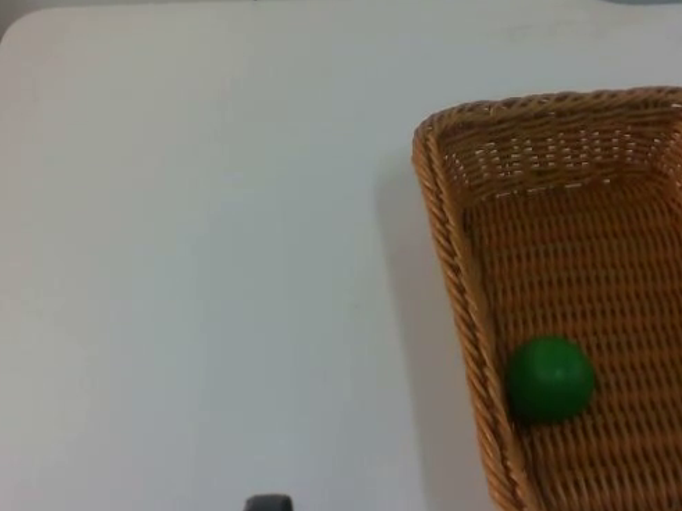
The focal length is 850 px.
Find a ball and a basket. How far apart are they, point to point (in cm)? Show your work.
Ball: at (549, 378), depth ≈ 43.4 cm
Basket: at (456, 286), depth ≈ 46.0 cm
Gap in the image plane ≈ 6.4 cm
Depth gap = 46.0 − 43.4 = 2.6 cm
Total distance = √(gap in the image plane² + depth gap²) = √(6.4² + 2.6²) = 6.9 cm
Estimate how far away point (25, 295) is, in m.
0.55
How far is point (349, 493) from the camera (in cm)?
44.4
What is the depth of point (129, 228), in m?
0.59
